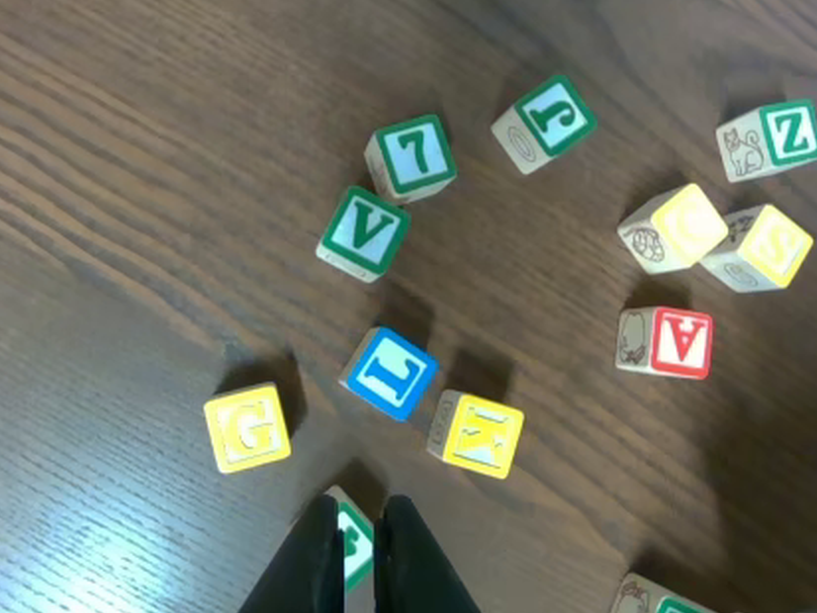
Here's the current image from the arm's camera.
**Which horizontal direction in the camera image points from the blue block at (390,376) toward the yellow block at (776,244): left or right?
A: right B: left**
A

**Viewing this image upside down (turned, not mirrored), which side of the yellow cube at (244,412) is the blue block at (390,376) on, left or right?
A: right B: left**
B

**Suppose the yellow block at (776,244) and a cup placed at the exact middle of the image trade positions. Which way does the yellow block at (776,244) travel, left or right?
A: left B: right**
A

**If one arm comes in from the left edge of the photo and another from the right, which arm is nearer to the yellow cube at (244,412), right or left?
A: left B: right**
A

